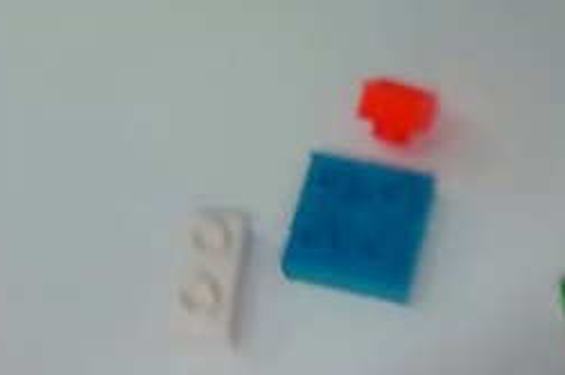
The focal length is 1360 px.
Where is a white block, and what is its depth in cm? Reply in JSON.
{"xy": [204, 308], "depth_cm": 33.8}
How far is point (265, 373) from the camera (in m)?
0.327
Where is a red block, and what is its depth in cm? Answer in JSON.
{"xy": [401, 111], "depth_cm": 34.0}
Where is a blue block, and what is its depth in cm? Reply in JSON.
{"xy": [360, 224], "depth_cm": 32.9}
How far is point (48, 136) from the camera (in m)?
0.375
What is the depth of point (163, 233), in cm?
35.1
